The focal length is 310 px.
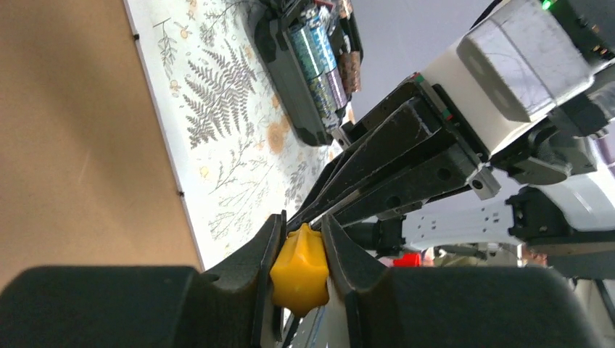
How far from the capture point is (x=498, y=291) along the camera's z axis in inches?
1.27

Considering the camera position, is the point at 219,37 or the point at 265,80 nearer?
the point at 219,37

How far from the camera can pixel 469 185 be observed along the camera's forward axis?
0.179m

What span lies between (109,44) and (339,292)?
247 mm

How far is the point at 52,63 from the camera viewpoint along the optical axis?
0.191m

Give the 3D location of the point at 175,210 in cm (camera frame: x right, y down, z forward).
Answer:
(-11.6, 2.9, 26.9)

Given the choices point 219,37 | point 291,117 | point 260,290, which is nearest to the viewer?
point 260,290

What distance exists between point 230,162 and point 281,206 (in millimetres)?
125

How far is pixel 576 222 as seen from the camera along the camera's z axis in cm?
37.7

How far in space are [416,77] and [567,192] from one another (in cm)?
28.5

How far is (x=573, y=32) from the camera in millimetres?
109

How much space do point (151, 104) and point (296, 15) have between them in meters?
0.258

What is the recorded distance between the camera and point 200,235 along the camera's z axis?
320 millimetres

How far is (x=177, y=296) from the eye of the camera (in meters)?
0.037

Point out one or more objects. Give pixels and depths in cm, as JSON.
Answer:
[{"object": "case", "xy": [290, 88], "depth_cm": 44.9}]

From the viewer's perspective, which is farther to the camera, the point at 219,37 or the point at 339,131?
the point at 219,37

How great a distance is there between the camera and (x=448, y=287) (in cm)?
3.2

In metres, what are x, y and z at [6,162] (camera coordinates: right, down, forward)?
(-0.165, -0.008, 0.169)
